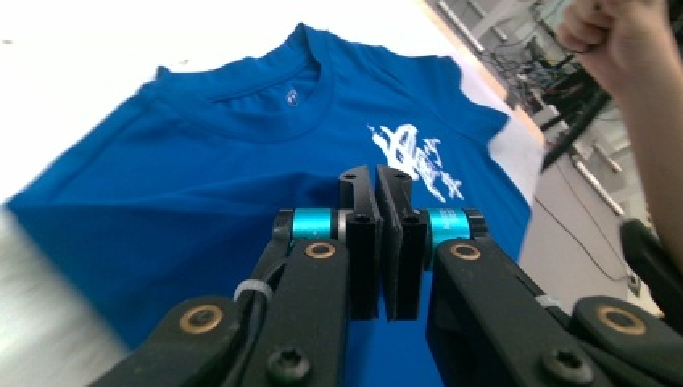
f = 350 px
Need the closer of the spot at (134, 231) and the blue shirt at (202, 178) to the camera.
The spot at (134, 231).
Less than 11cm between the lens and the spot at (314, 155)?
Nope.
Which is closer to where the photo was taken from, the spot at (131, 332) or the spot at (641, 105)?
The spot at (131, 332).
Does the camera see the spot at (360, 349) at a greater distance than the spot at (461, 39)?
Nope.
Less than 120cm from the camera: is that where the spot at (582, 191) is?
Nope.
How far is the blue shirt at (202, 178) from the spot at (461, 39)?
266.6cm.
